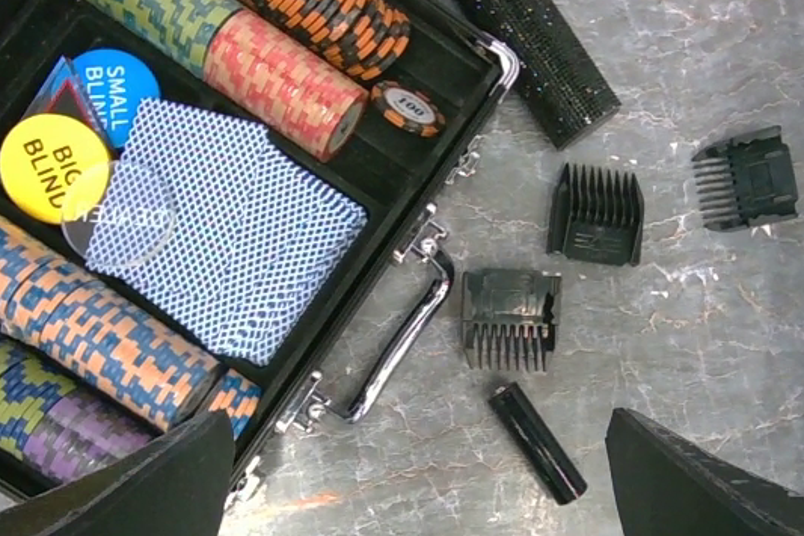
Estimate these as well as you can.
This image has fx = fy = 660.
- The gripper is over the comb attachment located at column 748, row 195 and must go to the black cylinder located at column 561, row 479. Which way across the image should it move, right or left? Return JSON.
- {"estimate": "left"}
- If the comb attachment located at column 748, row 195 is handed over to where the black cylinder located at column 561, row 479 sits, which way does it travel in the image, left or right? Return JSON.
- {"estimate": "left"}
